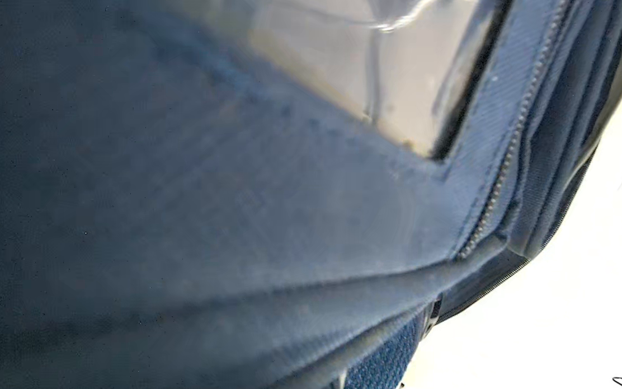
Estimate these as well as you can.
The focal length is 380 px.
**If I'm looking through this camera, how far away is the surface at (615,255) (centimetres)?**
62.4 cm

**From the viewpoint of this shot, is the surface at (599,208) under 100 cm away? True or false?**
true

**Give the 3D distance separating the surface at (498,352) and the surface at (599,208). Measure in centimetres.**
30.0 cm

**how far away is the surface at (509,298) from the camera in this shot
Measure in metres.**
0.701 m

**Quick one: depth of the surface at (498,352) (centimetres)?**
71.3 cm

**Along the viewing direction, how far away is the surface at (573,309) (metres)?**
0.654 m

